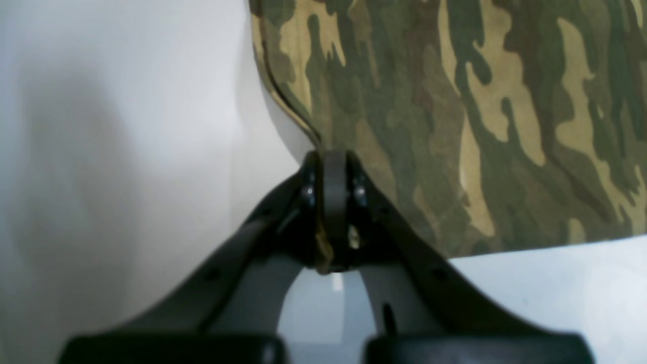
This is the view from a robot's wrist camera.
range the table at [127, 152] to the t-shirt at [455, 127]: 17.8 cm.
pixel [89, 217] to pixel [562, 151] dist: 26.4 cm.
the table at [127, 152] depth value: 15.3 cm.
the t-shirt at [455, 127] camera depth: 13.9 cm.
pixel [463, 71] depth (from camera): 14.0 cm.
